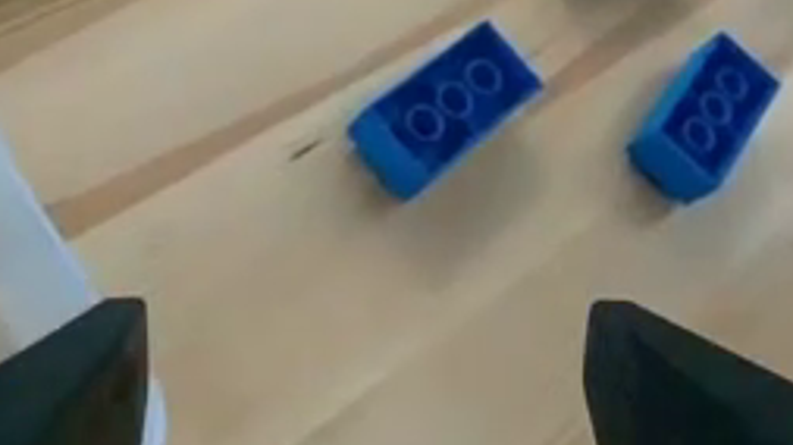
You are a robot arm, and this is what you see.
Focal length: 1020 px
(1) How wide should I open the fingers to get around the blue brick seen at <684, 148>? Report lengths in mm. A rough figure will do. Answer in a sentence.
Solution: The true width of the blue brick seen at <684, 148> is 36 millimetres.
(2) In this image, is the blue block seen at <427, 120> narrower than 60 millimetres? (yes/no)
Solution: yes
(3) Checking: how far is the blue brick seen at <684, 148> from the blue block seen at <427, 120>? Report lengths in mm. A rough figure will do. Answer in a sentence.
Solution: The blue brick seen at <684, 148> and the blue block seen at <427, 120> sit about 103 millimetres from each other.
